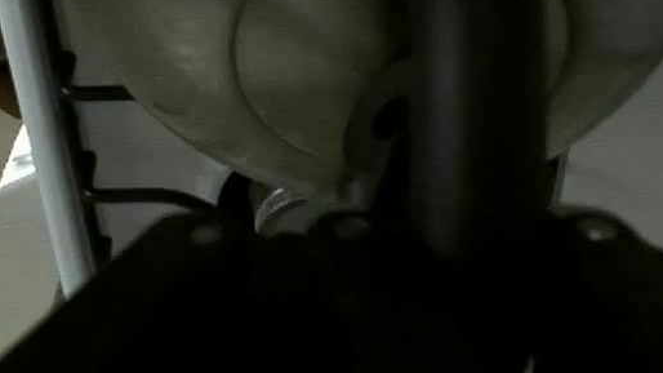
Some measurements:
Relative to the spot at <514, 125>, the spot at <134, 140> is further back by 31 centimeters.
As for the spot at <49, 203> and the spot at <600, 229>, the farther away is the spot at <49, 203>.
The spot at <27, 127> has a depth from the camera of 42 centimeters.
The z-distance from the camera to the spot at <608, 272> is 12 centimeters.
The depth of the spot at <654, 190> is 47 centimeters.
